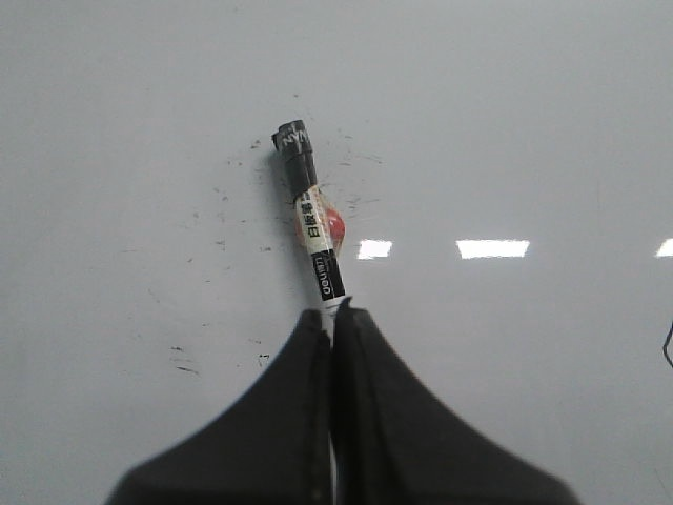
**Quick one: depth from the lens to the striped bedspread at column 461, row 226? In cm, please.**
No striped bedspread in this image.

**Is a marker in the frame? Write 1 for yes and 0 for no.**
1

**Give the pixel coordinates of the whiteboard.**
column 526, row 126

